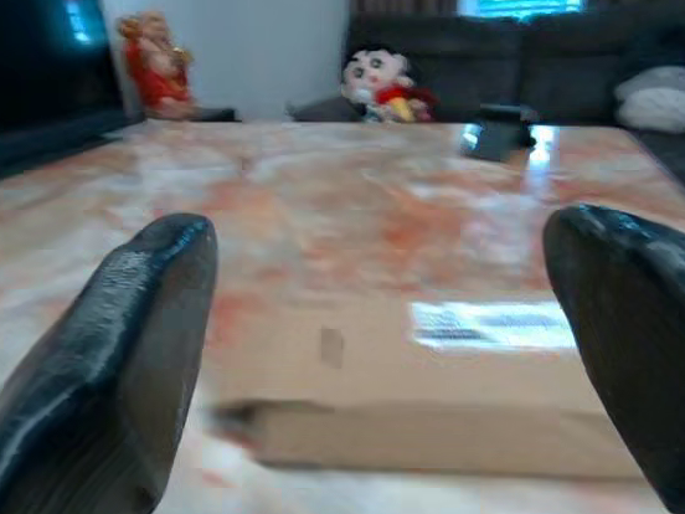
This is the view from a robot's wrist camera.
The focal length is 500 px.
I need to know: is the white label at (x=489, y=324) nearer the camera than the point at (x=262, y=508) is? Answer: No
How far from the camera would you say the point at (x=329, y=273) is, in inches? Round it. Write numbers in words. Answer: Sixteen inches
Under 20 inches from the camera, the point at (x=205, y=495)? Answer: Yes
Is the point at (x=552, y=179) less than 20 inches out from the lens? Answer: No
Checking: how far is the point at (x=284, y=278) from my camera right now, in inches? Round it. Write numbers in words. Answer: Sixteen inches
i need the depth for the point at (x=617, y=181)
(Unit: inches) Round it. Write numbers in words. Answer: Twenty-four inches
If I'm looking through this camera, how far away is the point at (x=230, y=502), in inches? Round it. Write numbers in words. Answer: Eight inches
